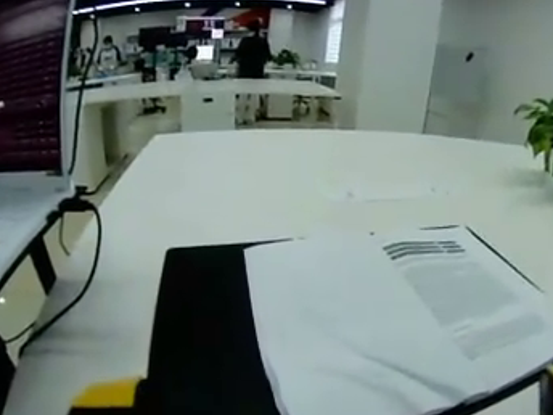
Estimate the true distance between point (267, 266) and point (550, 232).
Answer:
55.9 cm.
Depth to point (462, 4), please.
Answer:
300.4 cm.
Please estimate how far point (185, 370) lies from point (418, 36).
Answer:
317.1 cm.
How far away does point (550, 232) sit from the point where this was shot?
Answer:
50.9 cm.
